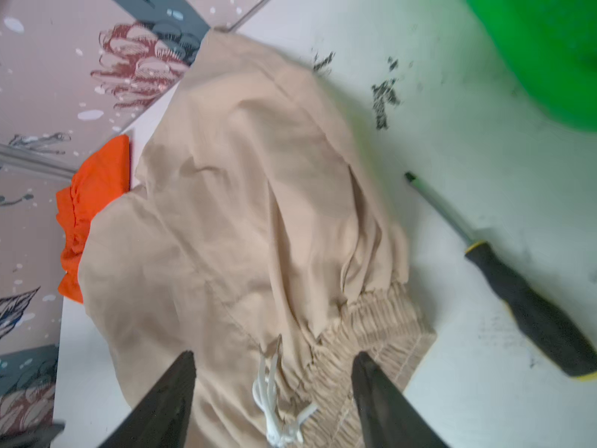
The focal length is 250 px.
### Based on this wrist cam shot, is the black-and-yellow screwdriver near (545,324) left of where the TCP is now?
No

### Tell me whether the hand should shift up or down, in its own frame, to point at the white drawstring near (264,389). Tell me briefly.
The gripper should go down.

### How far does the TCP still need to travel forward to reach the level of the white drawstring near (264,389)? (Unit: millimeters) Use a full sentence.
The forward offset of the white drawstring near (264,389) from the gripper's fingertips along the gripper's pointing direction is 85 millimeters.

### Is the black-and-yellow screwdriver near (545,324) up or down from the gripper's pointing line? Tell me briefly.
Go down.

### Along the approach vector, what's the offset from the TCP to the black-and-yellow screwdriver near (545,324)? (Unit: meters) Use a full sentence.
The gripper's remaining advance to be level with the black-and-yellow screwdriver near (545,324) is 0.042 meters.

